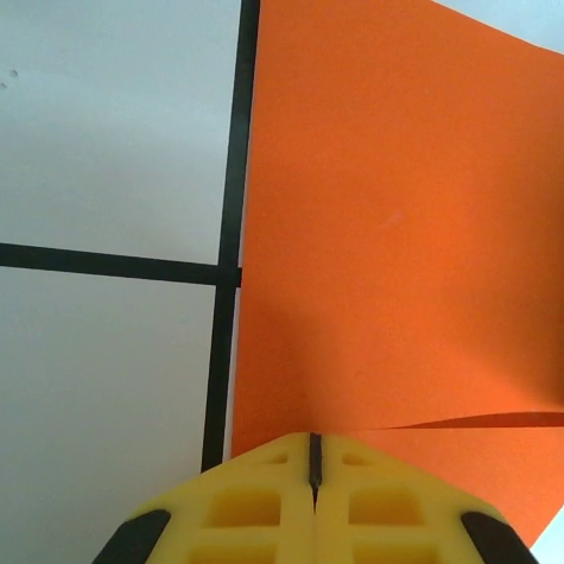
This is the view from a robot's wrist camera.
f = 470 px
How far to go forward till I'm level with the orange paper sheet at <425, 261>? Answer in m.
about 0.030 metres
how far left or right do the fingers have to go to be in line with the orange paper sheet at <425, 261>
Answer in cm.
2.5 centimetres right
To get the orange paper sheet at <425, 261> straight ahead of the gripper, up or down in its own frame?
up
